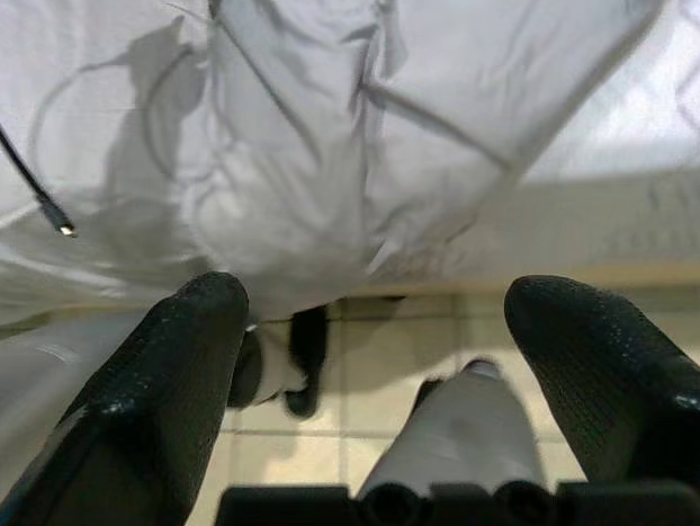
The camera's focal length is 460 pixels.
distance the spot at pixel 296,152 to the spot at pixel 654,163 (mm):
239
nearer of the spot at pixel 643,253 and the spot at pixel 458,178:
spot at pixel 458,178
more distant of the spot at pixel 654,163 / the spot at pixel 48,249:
spot at pixel 48,249
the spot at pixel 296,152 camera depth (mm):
293
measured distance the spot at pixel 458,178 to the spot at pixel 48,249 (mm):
367
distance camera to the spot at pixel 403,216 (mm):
306
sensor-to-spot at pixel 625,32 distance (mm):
268
